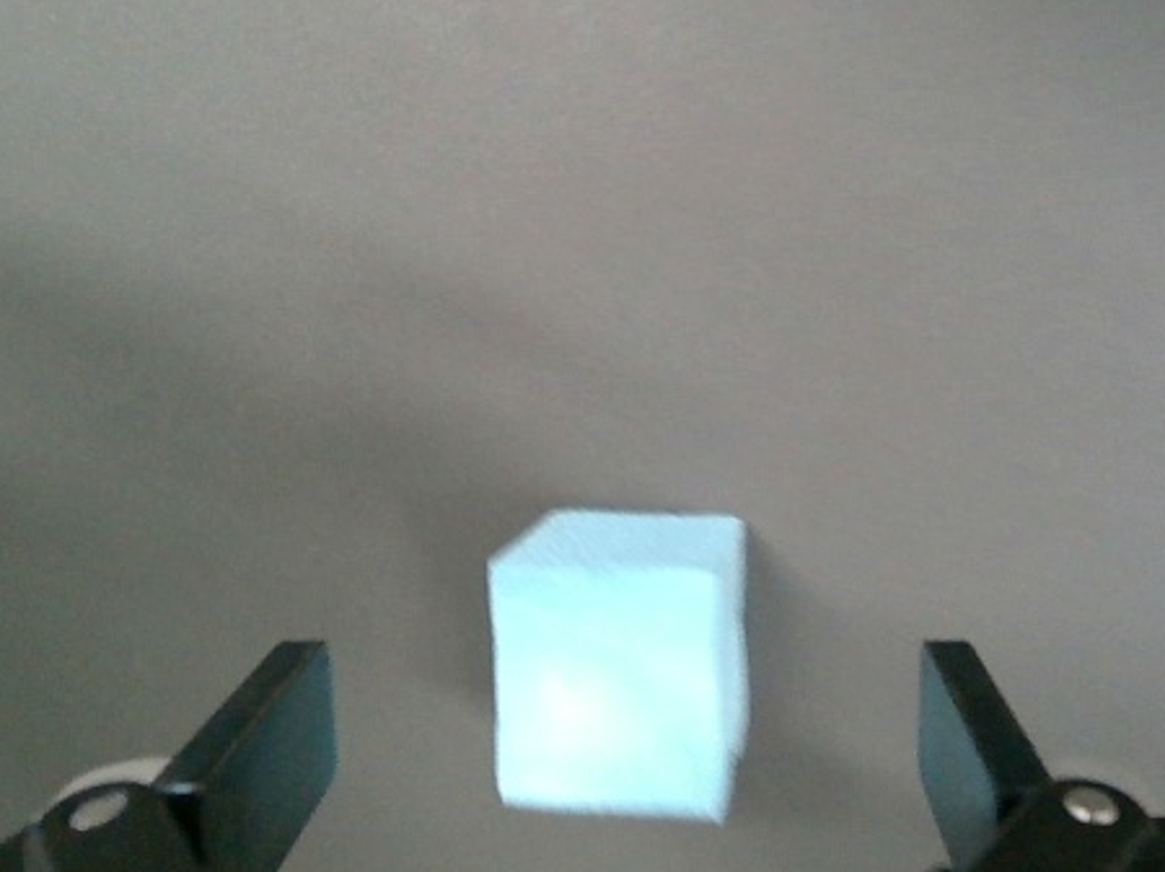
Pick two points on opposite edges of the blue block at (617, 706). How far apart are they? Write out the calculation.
Real size ≈ 8.4 cm
Opposite edges: (617, 513), (617, 813)
Size in the image = 813 − 513 = 300 px
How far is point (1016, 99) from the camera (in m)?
0.29
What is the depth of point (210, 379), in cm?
32.4
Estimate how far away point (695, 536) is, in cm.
28.3
